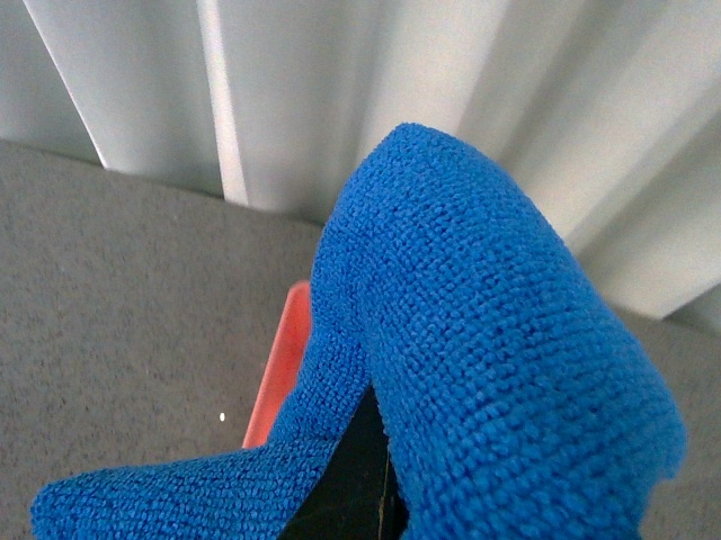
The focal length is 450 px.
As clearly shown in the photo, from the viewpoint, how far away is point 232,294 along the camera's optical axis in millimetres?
445

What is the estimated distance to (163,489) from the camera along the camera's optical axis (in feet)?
0.28

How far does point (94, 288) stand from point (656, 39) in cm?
50.9

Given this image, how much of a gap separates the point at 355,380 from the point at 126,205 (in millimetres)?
467

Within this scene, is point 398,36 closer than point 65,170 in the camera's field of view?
Yes

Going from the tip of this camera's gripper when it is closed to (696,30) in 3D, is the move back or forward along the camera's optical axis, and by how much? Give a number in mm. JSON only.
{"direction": "forward", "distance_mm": 189}

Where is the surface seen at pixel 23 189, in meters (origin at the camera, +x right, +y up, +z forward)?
(-0.362, 0.092, 0.477)

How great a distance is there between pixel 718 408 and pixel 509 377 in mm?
530

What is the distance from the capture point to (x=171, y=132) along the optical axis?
49.4cm

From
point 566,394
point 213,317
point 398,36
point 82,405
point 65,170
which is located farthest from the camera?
point 65,170

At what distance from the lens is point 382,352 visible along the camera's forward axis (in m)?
0.08

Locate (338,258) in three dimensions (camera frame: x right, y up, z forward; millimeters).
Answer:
(-5, 4, 103)

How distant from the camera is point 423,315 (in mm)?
74

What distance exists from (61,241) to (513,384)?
0.51m

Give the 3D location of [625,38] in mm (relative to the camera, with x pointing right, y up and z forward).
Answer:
(192, 172, 321)

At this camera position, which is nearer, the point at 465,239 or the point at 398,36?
the point at 465,239

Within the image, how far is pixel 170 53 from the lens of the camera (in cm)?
41.1

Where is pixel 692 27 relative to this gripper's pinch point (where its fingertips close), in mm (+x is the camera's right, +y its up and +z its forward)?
(208, 184, 189)

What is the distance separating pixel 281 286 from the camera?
457 mm

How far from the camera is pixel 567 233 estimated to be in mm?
475

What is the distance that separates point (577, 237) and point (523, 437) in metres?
0.48

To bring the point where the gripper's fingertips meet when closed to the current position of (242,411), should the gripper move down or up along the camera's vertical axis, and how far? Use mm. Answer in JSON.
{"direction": "down", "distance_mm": 96}

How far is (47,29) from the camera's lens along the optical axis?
0.38 metres

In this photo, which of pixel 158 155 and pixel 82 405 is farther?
pixel 158 155

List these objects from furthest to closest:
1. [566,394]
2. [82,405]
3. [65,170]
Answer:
[65,170] > [82,405] > [566,394]

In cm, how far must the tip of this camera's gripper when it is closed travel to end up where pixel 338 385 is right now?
1.5

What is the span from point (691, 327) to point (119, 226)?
2.090 feet
